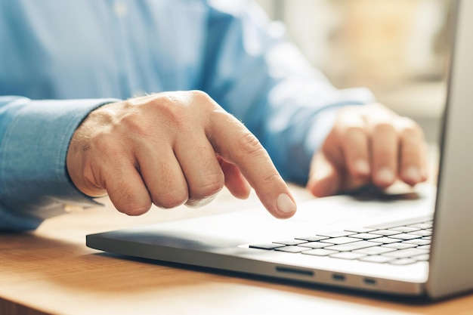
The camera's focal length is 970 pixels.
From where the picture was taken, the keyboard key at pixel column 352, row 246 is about sixty-five centimetres away.
